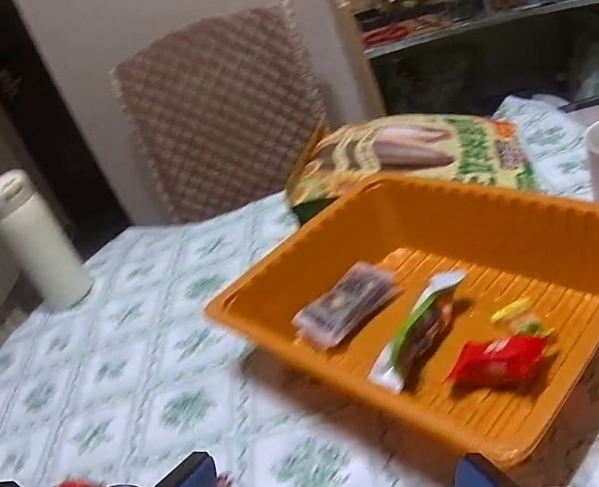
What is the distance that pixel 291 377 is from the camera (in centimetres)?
42.1

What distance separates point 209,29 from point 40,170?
243.6 centimetres

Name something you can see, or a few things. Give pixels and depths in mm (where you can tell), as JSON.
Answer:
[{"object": "red packet", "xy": [498, 363], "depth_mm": 323}, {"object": "green-and-white stick", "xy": [420, 330], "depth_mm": 374}, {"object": "yellow sweet", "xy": [517, 318], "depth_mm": 368}, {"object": "clear packet", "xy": [345, 307]}, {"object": "orange tray", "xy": [562, 232], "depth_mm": 376}]

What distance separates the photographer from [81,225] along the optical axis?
10.795 ft

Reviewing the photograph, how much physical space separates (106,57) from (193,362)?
3.785 ft

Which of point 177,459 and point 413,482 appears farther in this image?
point 177,459

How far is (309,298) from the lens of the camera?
0.466 m

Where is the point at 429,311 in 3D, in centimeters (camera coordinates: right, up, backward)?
(9.1, -4.7, -38.5)

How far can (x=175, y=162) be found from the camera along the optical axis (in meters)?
1.278

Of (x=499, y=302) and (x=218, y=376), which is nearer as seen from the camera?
(x=499, y=302)

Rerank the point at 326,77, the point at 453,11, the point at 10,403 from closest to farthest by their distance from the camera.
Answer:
the point at 10,403 < the point at 453,11 < the point at 326,77

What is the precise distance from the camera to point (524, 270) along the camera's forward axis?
1.356 feet

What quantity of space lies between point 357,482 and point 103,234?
9.492ft

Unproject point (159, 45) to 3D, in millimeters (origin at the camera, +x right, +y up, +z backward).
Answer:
(-313, 450, -1179)

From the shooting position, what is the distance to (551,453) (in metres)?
0.283

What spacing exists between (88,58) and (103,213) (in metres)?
2.024

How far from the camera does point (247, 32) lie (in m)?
1.161

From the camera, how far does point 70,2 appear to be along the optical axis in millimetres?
1296
